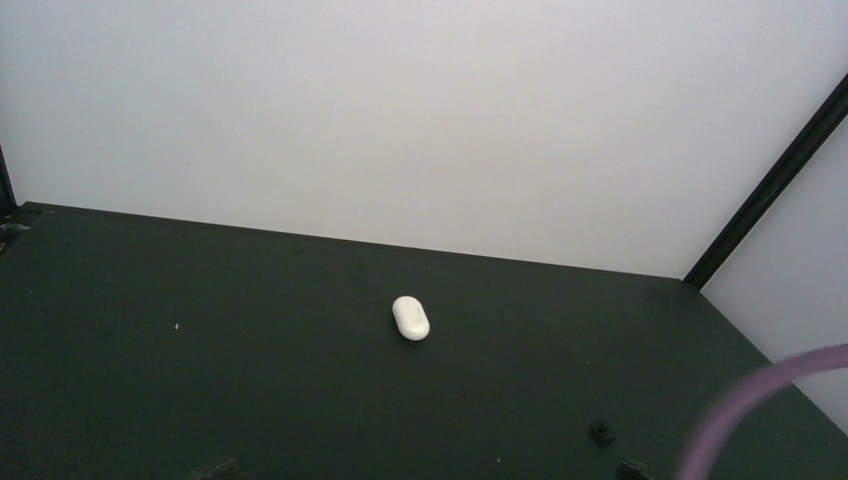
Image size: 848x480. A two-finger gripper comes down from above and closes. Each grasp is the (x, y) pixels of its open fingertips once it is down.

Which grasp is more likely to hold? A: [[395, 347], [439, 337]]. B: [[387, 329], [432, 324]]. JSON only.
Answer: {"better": "B", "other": "slips"}

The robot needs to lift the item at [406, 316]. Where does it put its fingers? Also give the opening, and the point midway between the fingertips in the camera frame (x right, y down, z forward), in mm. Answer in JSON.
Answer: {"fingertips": [[378, 309], [439, 332]], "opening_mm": 83, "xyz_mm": [-24, 98, 554]}

